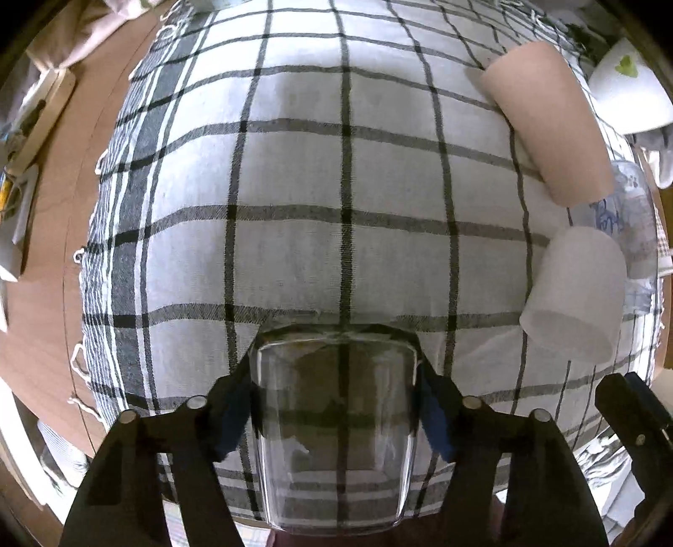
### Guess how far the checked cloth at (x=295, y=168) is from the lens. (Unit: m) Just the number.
0.125

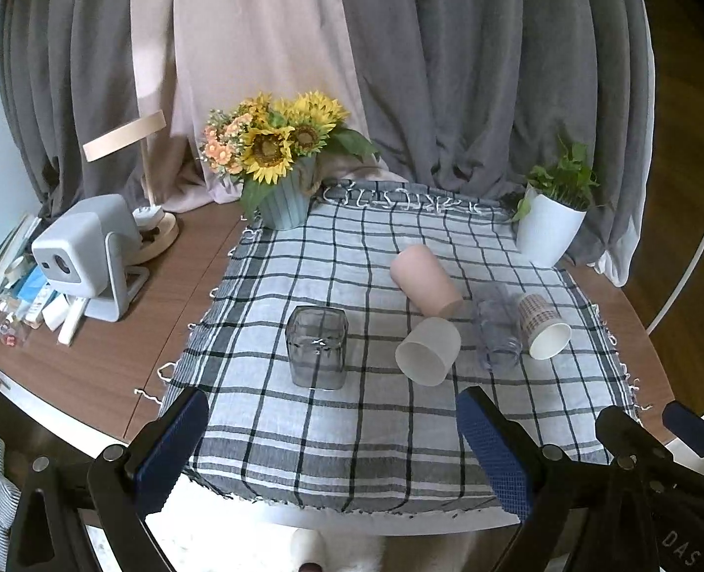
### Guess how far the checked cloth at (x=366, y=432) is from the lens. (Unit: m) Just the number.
0.304

